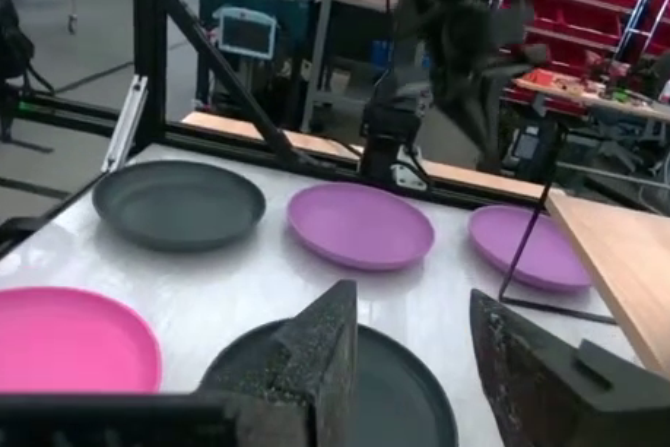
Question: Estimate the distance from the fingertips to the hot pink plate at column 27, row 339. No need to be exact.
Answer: It measures 378 millimetres.

